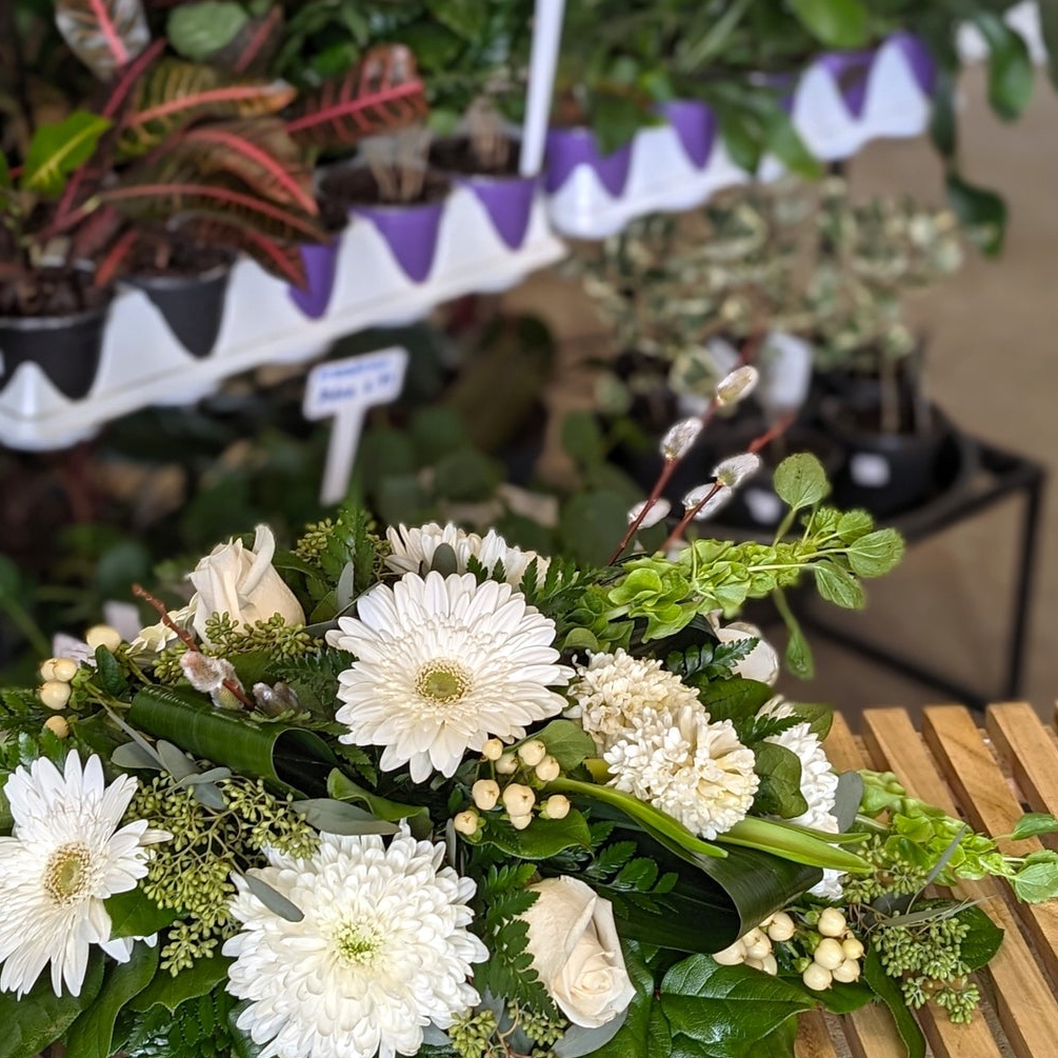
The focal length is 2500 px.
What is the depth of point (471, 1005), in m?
1.152
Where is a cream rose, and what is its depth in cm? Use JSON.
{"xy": [578, 952], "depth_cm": 114.1}
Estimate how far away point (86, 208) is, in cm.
155.5
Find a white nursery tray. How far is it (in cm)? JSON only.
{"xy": [241, 326], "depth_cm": 169.4}
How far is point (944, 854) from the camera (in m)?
1.193
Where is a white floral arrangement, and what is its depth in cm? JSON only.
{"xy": [387, 860], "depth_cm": 113.6}
